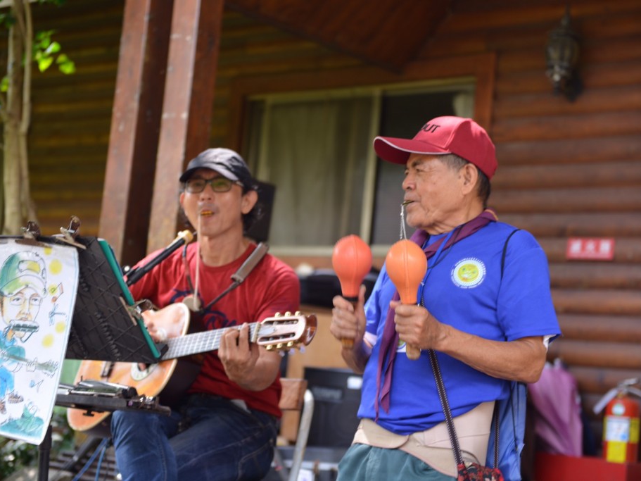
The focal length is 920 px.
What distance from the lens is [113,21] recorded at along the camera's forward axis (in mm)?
8443

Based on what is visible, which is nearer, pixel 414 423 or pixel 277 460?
pixel 414 423

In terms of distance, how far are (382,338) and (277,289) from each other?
93cm

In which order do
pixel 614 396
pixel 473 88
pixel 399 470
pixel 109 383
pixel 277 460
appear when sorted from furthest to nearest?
pixel 473 88, pixel 614 396, pixel 277 460, pixel 109 383, pixel 399 470

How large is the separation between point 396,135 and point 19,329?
4614 millimetres

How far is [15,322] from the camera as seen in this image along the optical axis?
2.60 meters

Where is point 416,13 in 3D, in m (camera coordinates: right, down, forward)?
(0.67, -1.58, 6.41)

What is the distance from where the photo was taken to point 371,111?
698cm

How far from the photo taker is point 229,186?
3558 mm

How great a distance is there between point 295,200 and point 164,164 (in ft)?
9.49

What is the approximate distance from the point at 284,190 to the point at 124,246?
290 cm

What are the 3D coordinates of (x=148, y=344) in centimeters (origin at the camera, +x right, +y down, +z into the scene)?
(-52, 31, 276)

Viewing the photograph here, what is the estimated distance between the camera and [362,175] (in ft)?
22.8

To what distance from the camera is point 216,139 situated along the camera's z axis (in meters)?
7.63

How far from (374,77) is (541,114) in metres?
1.37

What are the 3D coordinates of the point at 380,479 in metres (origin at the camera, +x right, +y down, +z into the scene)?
(0.15, 0.61, 2.36)

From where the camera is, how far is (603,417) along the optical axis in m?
5.61

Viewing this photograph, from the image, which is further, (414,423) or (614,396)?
(614,396)

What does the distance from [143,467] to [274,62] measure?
197 inches

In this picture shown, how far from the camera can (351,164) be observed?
7.02 metres

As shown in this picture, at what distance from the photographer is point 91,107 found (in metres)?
8.55

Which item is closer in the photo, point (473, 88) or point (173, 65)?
point (173, 65)

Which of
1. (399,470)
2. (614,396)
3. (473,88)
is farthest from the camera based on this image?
(473,88)
